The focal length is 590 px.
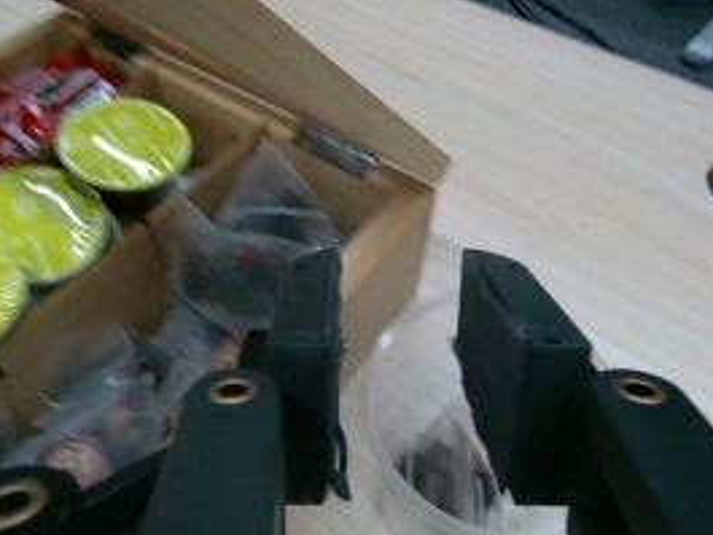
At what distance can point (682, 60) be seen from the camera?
5.031ft

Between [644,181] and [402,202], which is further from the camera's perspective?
[644,181]

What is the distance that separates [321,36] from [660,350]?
1.013 ft

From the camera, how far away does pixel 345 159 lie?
0.794 ft

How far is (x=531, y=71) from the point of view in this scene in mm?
410

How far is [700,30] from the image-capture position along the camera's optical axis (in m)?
1.624

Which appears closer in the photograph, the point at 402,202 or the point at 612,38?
the point at 402,202

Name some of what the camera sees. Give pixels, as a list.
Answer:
- clear plastic cup (413,466)

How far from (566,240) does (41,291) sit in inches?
9.97

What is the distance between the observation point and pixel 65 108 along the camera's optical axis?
25.9 cm

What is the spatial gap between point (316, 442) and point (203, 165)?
9.55 inches

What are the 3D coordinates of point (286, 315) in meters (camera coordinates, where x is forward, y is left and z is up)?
(0.079, 0.009, -0.007)

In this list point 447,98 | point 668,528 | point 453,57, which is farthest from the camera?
point 453,57

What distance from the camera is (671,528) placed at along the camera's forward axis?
0.050 m

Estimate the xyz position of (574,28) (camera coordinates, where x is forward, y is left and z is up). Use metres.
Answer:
(1.608, -0.603, 0.664)

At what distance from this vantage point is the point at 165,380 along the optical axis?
0.217 meters

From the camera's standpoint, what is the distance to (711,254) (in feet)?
1.033

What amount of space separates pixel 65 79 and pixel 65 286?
4.72 inches
